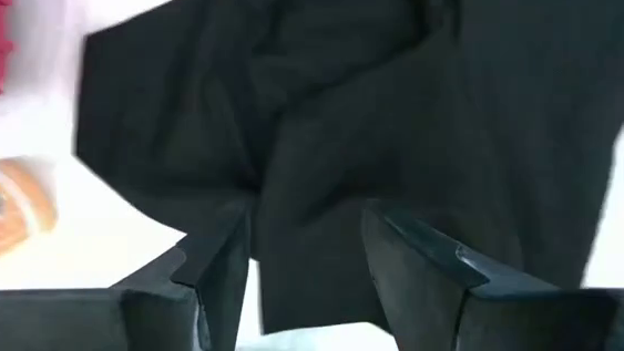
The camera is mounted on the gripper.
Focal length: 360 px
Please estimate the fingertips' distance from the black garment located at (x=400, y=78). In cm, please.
about 18.6 cm
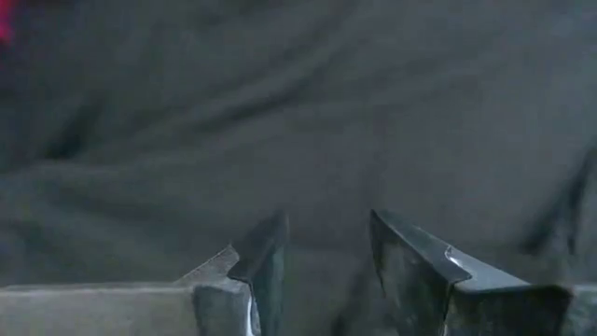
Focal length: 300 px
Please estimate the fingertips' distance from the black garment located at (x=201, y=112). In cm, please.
about 14.5 cm
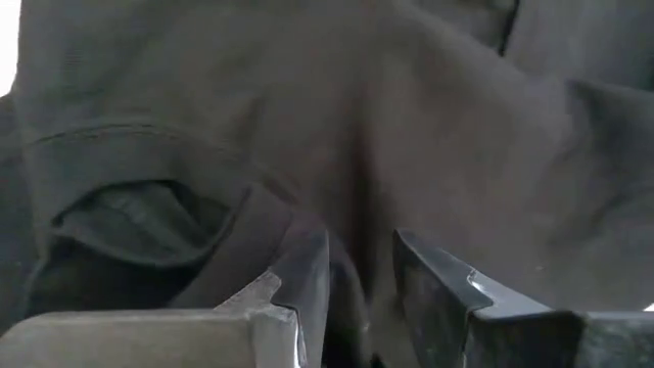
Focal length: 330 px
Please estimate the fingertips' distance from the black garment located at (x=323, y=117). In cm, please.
about 5.9 cm
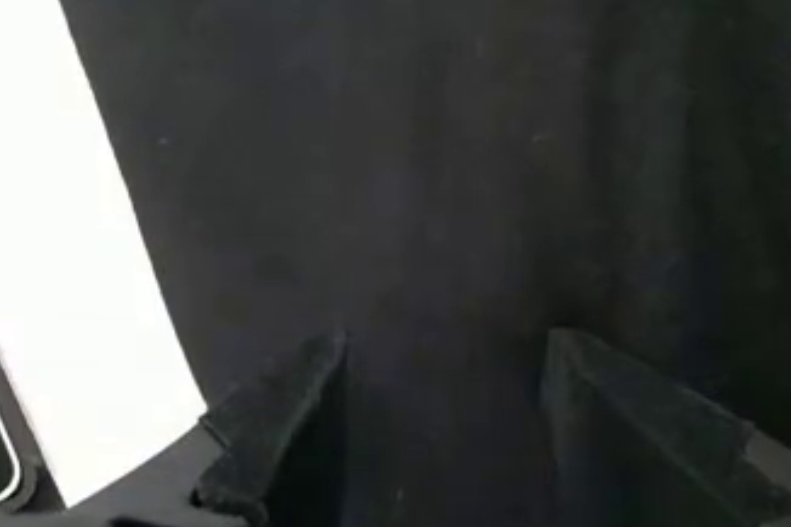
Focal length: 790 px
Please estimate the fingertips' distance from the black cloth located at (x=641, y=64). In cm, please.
about 5.1 cm
